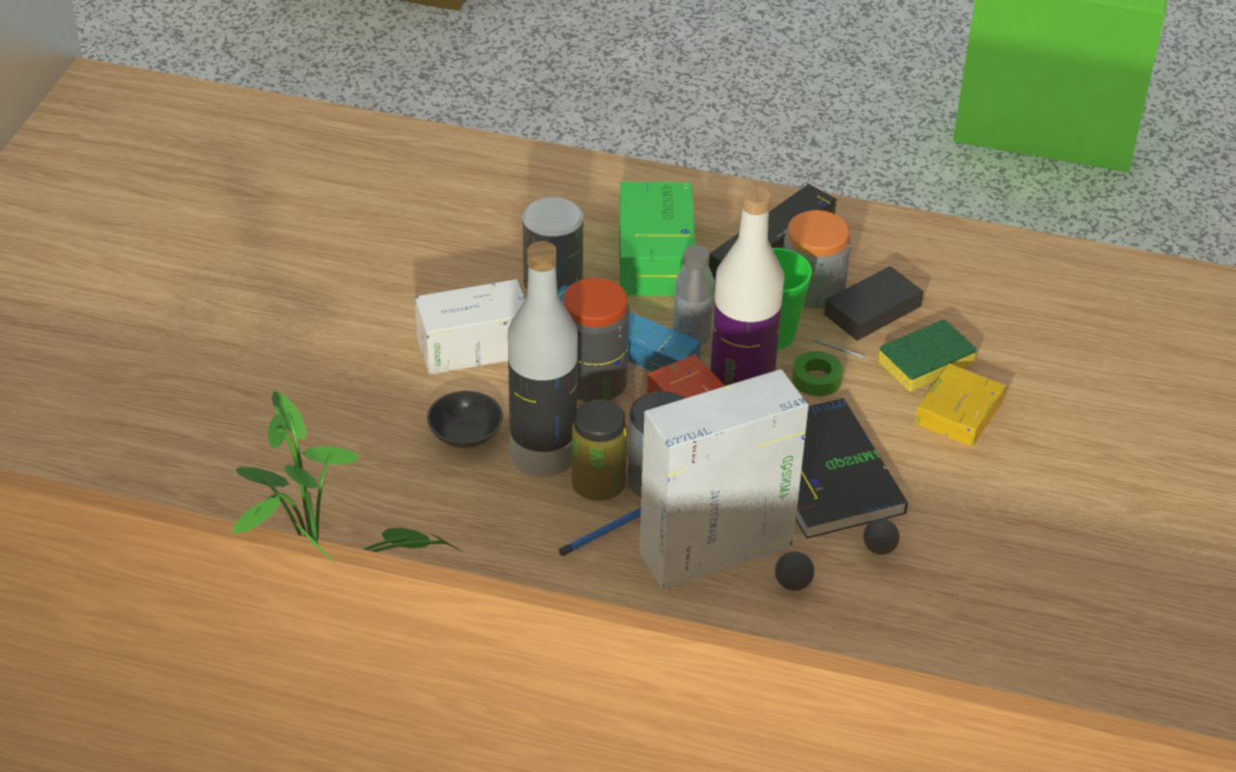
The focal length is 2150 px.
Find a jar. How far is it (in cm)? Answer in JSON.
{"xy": [599, 450], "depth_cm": 234.9}
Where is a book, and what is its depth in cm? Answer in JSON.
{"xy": [842, 475], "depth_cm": 242.2}
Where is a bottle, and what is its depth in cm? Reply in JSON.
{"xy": [694, 296], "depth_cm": 252.7}
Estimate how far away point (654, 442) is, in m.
2.21
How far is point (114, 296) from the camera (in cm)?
264.9
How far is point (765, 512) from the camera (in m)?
2.31
